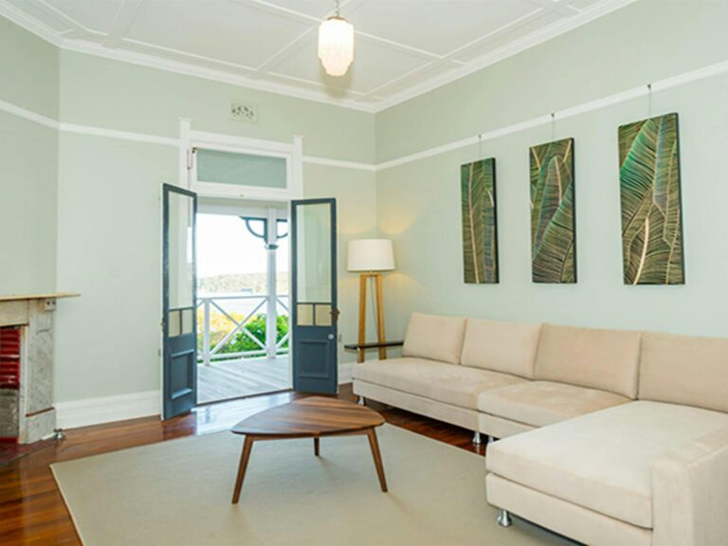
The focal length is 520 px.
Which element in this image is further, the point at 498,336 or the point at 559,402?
the point at 498,336

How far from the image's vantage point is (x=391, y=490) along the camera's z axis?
10.1 feet

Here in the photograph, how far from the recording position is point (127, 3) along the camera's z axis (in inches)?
155

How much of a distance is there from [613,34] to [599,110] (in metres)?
0.56

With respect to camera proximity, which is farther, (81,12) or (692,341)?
(81,12)

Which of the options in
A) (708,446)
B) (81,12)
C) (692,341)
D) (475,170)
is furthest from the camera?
(475,170)

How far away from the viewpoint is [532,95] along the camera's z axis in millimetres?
4605

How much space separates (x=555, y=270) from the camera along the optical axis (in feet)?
14.3

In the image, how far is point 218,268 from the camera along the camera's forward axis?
8.98 meters

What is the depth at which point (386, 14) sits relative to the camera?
414 cm

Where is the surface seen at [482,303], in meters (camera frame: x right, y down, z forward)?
(1.15, 0.30, 5.09)

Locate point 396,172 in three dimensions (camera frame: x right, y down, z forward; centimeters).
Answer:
(39, -119, 619)

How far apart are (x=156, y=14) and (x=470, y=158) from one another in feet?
10.0

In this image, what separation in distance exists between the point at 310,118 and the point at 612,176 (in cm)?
343

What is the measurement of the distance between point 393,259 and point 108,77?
3430 millimetres

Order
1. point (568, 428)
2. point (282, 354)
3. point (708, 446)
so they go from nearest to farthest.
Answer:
point (708, 446) → point (568, 428) → point (282, 354)

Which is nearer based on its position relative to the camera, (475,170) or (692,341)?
(692,341)

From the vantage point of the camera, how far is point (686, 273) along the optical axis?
3568 millimetres

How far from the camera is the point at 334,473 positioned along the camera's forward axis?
132 inches

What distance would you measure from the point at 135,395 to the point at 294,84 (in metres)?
3.60

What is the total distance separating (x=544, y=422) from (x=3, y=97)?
4.59 metres

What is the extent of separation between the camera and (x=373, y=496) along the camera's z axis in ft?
9.85

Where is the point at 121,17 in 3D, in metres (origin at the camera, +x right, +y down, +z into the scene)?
(-1.92, -2.03, 4.14)
